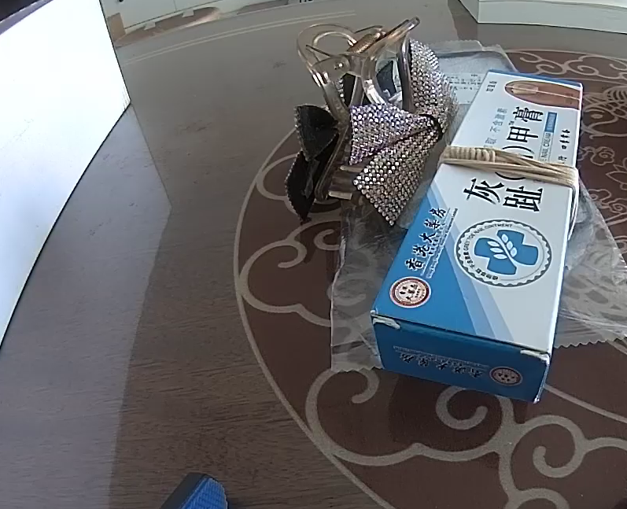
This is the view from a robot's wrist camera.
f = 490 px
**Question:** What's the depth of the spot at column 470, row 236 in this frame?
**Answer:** ~0.118 m

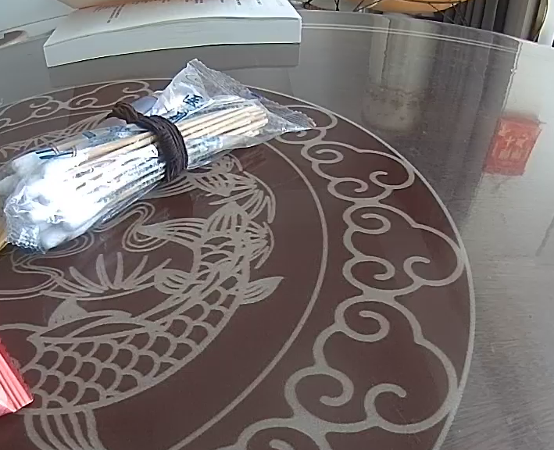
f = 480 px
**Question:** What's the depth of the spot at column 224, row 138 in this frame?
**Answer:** ~0.207 m

